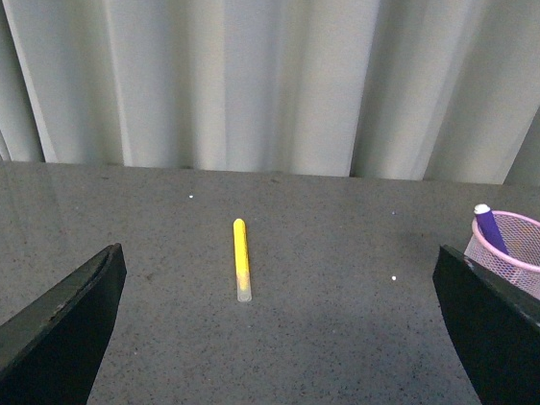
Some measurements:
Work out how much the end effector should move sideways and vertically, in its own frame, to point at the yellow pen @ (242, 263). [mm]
6mm left and 248mm down
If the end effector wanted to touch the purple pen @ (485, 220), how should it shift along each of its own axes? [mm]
246mm right, 164mm down and 244mm forward
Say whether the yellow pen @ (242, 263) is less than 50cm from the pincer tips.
yes
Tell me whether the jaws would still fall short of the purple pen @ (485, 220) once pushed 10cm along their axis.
yes
